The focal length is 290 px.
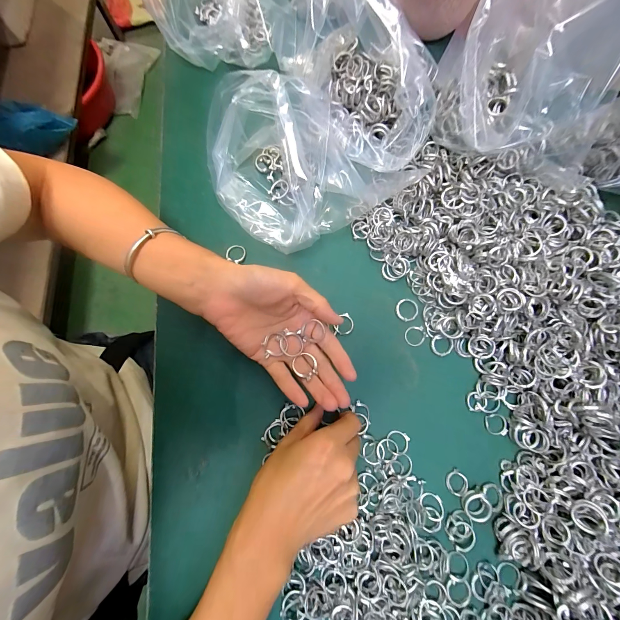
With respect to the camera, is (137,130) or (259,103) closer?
(259,103)

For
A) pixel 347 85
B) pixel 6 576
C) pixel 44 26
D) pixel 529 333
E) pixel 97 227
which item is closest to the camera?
pixel 6 576

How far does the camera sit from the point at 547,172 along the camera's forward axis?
1.083 feet

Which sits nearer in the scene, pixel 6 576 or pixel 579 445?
pixel 6 576

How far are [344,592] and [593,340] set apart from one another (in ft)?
1.040

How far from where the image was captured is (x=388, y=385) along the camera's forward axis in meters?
0.296

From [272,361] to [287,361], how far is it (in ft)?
0.042

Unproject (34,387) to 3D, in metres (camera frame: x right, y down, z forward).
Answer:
(-0.176, 0.049, 0.187)

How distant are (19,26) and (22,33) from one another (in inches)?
1.11

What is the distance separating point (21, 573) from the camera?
15.7 cm

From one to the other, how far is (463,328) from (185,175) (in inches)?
13.83

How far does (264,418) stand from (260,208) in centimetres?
22.0

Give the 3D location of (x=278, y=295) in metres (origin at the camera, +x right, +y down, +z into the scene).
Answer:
(-0.025, -0.011, 0.234)

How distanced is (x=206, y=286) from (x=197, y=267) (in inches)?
0.69

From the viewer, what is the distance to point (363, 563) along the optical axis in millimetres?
251

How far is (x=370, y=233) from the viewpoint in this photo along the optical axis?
328 mm

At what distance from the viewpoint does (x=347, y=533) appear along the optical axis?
25.4 centimetres

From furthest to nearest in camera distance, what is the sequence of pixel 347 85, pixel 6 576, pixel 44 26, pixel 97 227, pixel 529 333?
pixel 44 26, pixel 347 85, pixel 529 333, pixel 97 227, pixel 6 576

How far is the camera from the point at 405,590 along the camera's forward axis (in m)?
0.240

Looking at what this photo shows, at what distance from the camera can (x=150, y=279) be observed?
0.820ft

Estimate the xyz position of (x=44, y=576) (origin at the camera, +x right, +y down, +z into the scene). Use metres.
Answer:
(-0.153, 0.153, 0.169)

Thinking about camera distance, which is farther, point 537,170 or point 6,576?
point 537,170

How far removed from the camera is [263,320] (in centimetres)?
25.2
